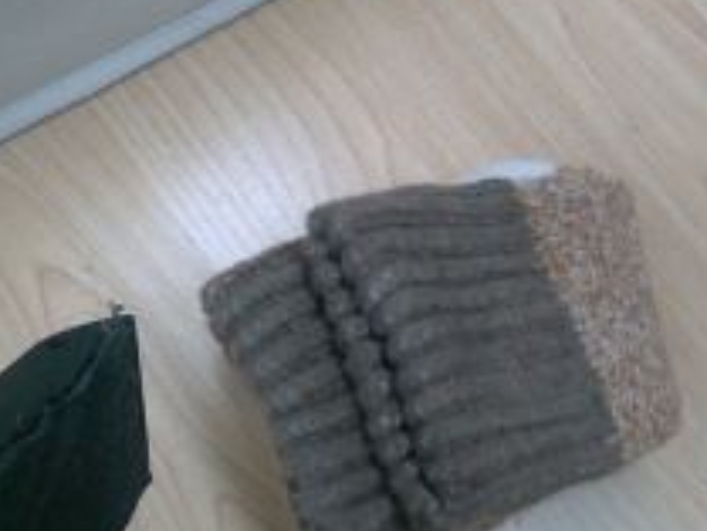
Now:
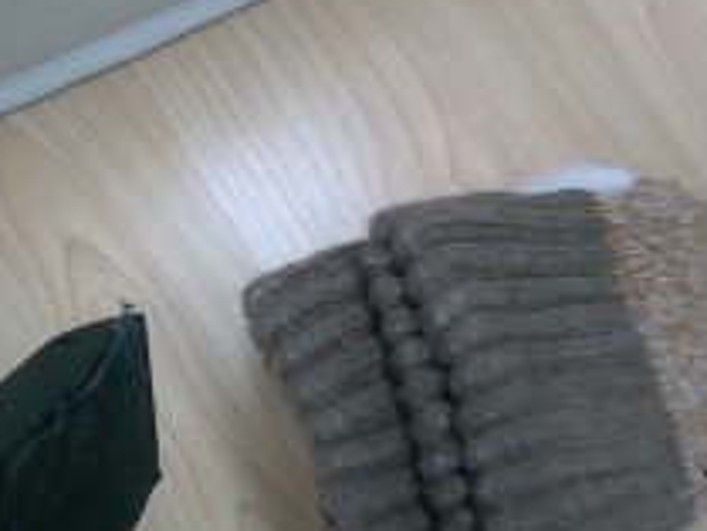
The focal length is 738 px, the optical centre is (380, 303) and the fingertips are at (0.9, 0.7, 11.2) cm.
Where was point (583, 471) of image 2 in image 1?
[515, 422]
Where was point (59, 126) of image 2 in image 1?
[24, 163]
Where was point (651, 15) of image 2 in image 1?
[564, 23]
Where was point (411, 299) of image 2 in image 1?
[347, 281]
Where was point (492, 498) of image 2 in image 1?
[431, 448]
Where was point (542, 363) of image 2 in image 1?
[473, 331]
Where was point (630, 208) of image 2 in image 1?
[546, 191]
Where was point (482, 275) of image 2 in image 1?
[409, 256]
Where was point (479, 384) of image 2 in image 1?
[413, 350]
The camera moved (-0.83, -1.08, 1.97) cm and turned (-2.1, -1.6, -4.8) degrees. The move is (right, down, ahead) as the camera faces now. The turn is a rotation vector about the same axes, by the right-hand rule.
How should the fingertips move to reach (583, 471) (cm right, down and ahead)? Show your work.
In image 1: (515, 422)
Lens distortion: small
Corrected for the turn = (515, 422) rotated by (2.1, 1.6, 4.8) degrees = (526, 407)
Parallax in y = 407 - 471 = -64 px
Pixels from centre = 407 - 303 = 104 px
Depth = (focal length · move down - pixels from centre · move ahead) / parallax = (738 · (-1.08) - 104 · 1.97) / (-64) = (-797.04 - 204.88) / (-64) = -1001.92 / (-64) = 15.7 cm
Right of the camera = (x - centre x) · depth / focal length = (583 - 380) · 15.7 / 738 = 4.3 cm
Down from the camera = (y - centre y) · depth / focal length = (471 - 303) · 15.7 / 738 = 3.6 cm
From the fingertips = (right, down, depth) - fingertips = (4.3, 3.6, 15.7) - (0.9, 0.7, 11.2) = (3.4, 2.9, 4.5) cm
Would the fingertips close on that exact spot? no
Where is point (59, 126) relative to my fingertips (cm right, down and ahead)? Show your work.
In image 1: (24, 163)
Lens distortion: small
Corrected for the turn = (24, 163) rotated by (2.1, 1.6, 4.8) degrees = (60, 108)
Parallax in y = 108 - 126 = -18 px
Pixels from centre = 108 - 303 = -195 px
Depth = (focal length · move down - pixels from centre · move ahead) / parallax = (738 · (-1.08) - (-195) · 1.97) / (-18) = (-797.04 - (-384.15)) / (-18) = -412.89 / (-18) = 22.9 cm
Right of the camera = (x - centre x) · depth / focal length = (59 - 380) · 22.9 / 738 = -10.0 cm
Down from the camera = (y - centre y) · depth / focal length = (126 - 303) · 22.9 / 738 = -5.5 cm
From the fingertips = (right, down, depth) - fingertips = (-10.0, -5.5, 22.9) - (0.9, 0.7, 11.2) = (-10.9, -6.2, 11.7) cm
Would the fingertips close on that exact spot? no
